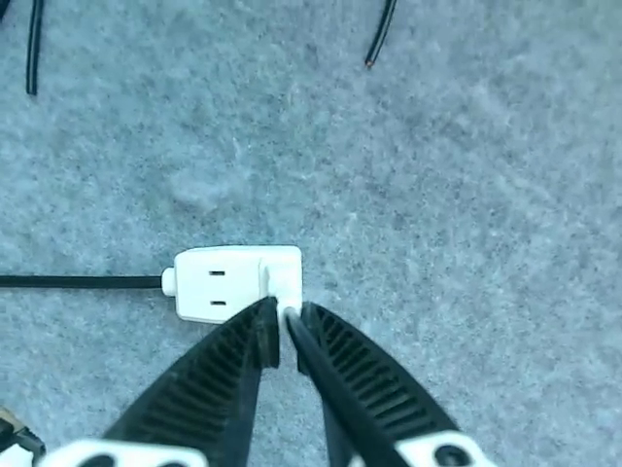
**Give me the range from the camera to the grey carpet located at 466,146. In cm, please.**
18.1 centimetres

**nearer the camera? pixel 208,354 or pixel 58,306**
pixel 208,354

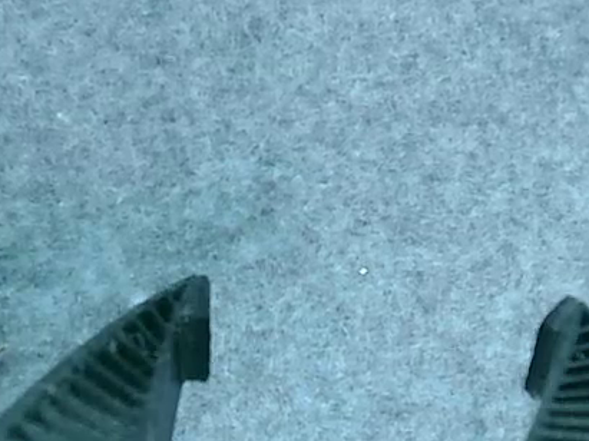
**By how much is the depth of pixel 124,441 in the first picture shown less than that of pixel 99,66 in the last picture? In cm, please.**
10.8 centimetres

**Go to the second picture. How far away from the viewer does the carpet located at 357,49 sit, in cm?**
19.5 centimetres

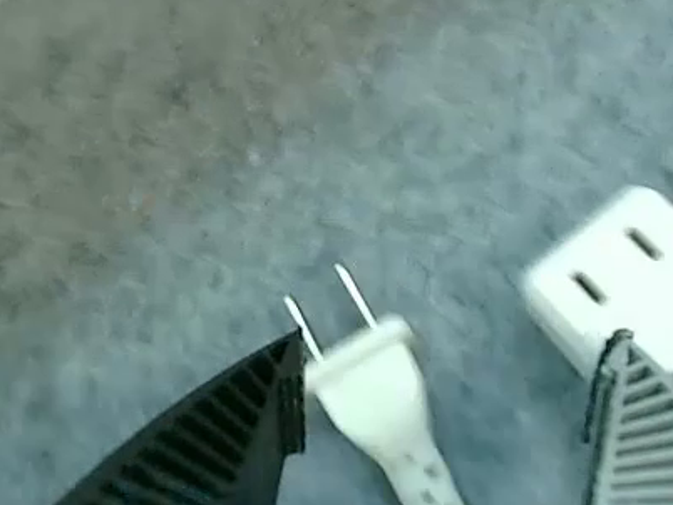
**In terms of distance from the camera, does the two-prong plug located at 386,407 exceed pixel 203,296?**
no

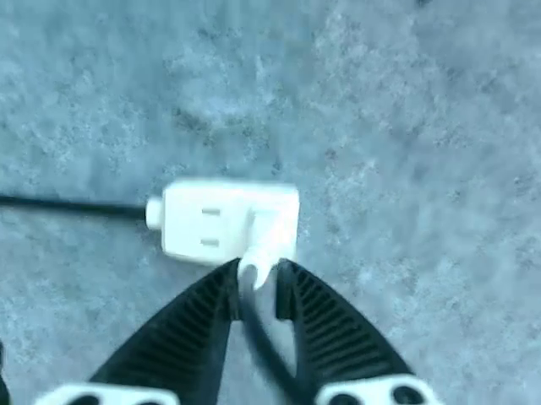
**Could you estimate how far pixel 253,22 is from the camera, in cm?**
11.9 centimetres

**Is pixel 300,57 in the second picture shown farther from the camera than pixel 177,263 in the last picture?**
yes

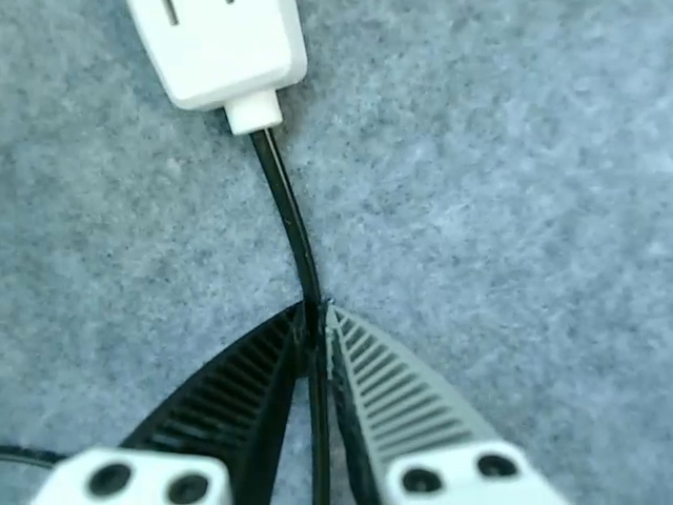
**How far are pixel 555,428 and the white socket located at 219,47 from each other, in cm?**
11.5 centimetres

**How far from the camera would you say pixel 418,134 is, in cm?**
10.3 centimetres

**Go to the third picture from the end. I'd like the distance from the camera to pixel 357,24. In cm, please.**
18.3 centimetres

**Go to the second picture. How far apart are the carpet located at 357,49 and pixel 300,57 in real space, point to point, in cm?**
1.8 centimetres

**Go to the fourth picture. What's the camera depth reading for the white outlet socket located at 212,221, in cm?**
12.8 centimetres

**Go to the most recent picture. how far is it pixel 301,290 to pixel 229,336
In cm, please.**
2.2 centimetres

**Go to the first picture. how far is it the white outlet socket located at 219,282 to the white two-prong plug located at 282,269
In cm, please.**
2.6 centimetres

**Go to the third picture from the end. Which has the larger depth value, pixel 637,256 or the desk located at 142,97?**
the desk located at 142,97

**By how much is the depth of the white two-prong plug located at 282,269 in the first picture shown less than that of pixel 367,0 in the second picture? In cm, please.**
2.9 centimetres

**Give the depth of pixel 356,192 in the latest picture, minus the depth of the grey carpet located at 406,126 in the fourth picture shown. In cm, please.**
-2.1 centimetres

